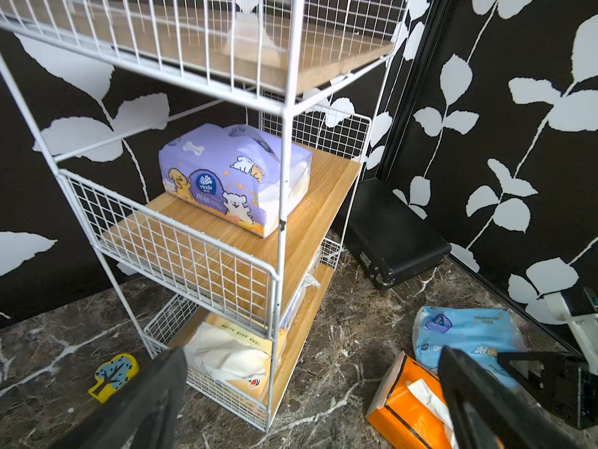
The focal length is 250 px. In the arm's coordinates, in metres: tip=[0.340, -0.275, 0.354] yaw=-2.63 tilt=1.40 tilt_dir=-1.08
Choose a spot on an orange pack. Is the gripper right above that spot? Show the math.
Orange pack: pixel (399, 417)
Spot straight below the gripper: below the picture
Error right in the picture: about 0.150 m
Error up in the picture: about 0.071 m
Picture right, in the arm's axes = (cos(yaw), sin(yaw)) = (cos(-2.63), sin(-2.63)) = (-0.872, -0.490)
Picture up, in the arm's axes = (-sin(yaw), cos(yaw)) = (0.490, -0.872)
Move = error right * picture right + error up * picture up = 0.150 * (-0.872, -0.490) + 0.071 * (0.490, -0.872) = (-0.096, -0.135) m
Target = tip + move = (0.340, -0.275) + (-0.096, -0.135) = (0.244, -0.410) m
Length of the move = sqrt((-0.096)^2 + (-0.135)^2) = 0.166 m
Lined up (within 0.02 m)? 0.166 >= 0.02, so no
